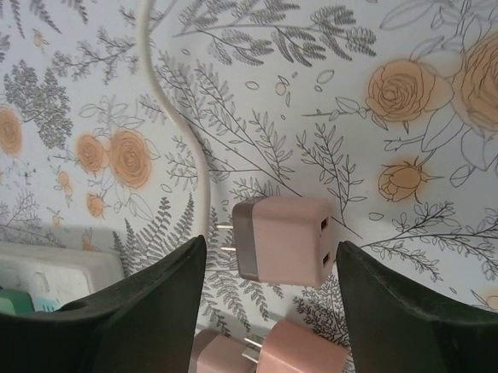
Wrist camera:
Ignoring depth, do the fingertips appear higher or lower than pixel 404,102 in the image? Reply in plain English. The fingertips are lower in the image.
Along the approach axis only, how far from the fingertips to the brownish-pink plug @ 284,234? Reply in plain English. Estimated 0.008 m.
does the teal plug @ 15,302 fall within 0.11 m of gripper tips No.
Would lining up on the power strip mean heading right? No.
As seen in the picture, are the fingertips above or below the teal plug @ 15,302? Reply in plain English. The fingertips appear above the teal plug @ 15,302 in the picture.
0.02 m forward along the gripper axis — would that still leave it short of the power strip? Yes.
